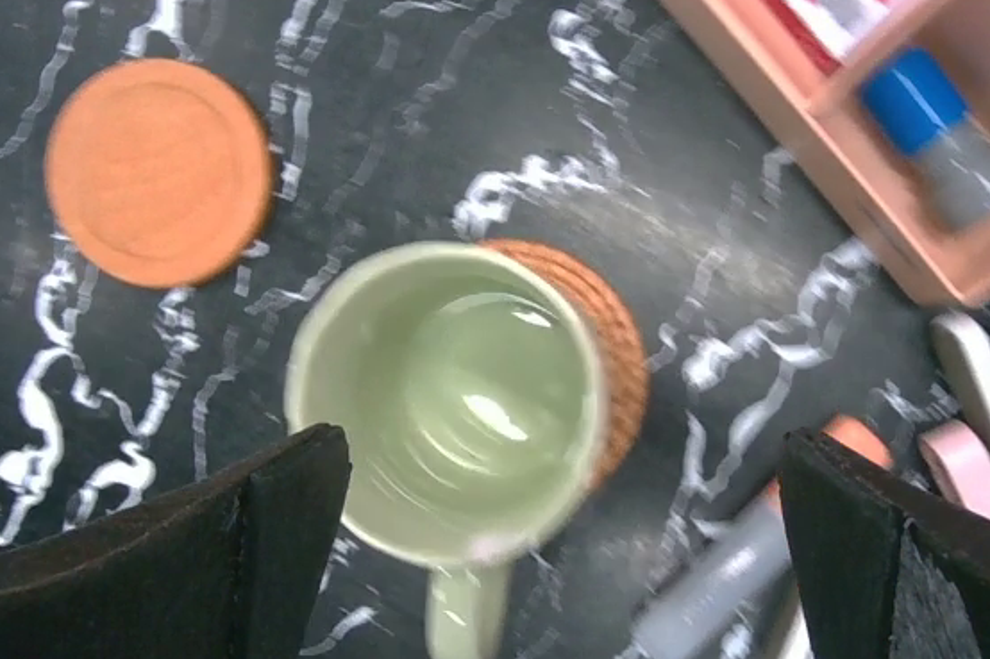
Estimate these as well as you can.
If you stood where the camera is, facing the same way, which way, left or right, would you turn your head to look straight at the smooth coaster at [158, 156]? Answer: Left.
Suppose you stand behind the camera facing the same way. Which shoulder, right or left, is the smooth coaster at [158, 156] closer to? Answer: Left.
